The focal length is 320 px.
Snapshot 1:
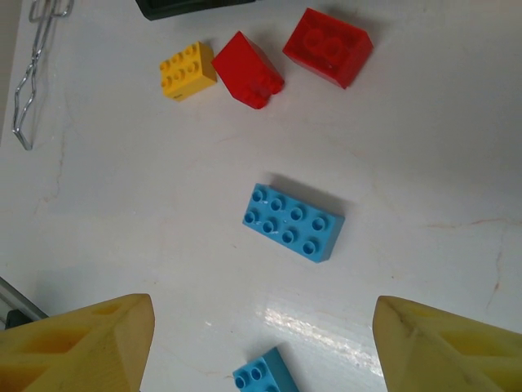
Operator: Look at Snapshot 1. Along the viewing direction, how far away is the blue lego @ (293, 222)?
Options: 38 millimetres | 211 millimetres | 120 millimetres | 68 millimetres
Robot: 211 millimetres
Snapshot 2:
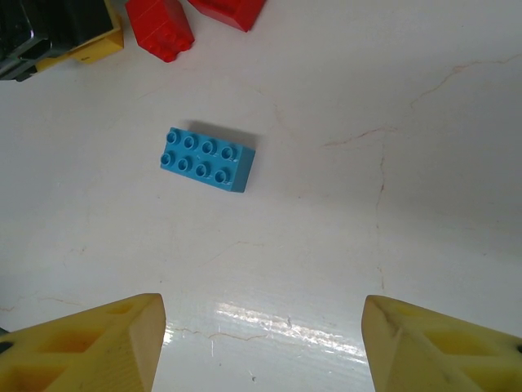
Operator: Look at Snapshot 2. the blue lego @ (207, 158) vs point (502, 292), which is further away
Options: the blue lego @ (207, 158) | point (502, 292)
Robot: the blue lego @ (207, 158)
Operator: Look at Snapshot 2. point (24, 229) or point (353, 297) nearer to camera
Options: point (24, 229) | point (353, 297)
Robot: point (353, 297)
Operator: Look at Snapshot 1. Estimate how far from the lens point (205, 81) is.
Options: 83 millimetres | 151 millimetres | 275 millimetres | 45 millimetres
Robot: 275 millimetres
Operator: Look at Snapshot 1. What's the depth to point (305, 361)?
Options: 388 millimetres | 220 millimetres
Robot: 220 millimetres
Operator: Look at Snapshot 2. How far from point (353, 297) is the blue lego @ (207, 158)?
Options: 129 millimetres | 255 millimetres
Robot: 129 millimetres
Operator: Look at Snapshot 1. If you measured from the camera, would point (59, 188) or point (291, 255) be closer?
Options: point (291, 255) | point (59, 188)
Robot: point (291, 255)
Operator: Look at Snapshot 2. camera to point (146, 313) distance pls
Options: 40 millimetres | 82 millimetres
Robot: 82 millimetres
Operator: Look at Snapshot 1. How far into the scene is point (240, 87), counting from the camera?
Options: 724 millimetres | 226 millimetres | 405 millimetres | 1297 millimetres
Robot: 226 millimetres
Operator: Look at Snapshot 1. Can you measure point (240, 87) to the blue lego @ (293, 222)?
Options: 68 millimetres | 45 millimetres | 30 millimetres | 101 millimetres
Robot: 101 millimetres
